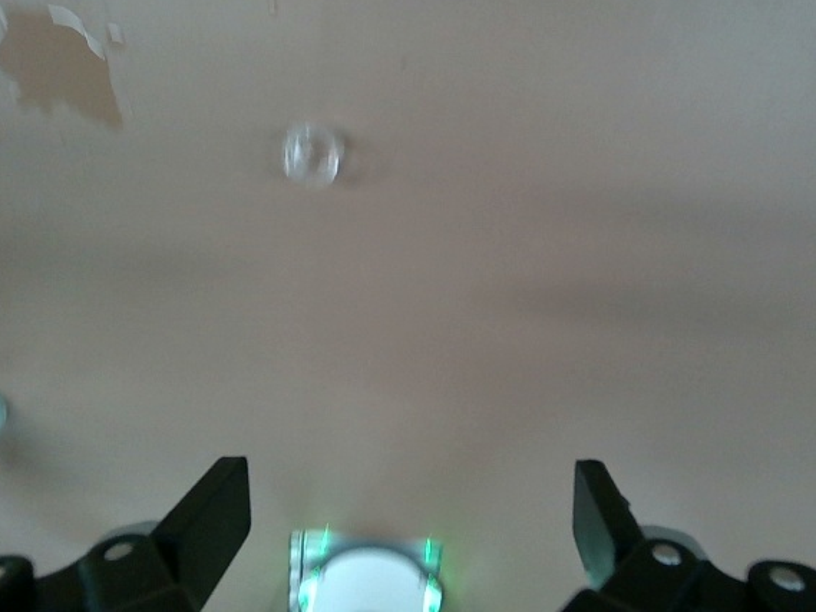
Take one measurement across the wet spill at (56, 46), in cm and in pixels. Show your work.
Physical size ≈ 8.8 cm
Edges: (56, 6), (56, 106)
Apparent size = 106 − 6 = 100 px
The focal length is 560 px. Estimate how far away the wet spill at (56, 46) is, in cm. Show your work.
Depth = focal length × physical size ÷ apparent size = 560 × 8.8 ÷ 100 = 49.3 cm
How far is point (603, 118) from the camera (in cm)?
53.4
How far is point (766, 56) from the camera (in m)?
0.52
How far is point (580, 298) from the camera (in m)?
0.60
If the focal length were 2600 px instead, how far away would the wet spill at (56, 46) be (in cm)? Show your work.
Depth = focal length × physical size ÷ apparent size = 2600 × 8.8 ÷ 100 = 228.8 cm
